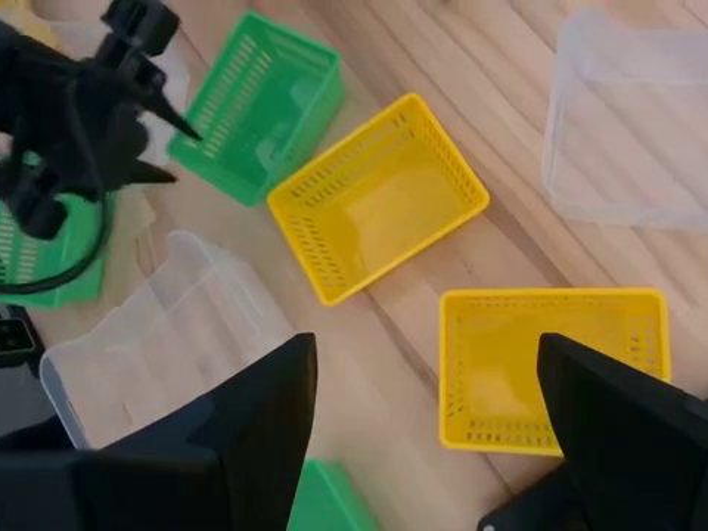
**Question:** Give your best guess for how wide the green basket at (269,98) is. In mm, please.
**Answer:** Approximately 116 mm

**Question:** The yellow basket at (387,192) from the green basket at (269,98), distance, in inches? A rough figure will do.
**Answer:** Approximately 6 in

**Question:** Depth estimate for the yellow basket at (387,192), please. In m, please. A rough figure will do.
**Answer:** Approximately 0.44 m

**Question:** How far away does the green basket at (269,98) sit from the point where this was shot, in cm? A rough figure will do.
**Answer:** Approximately 48 cm

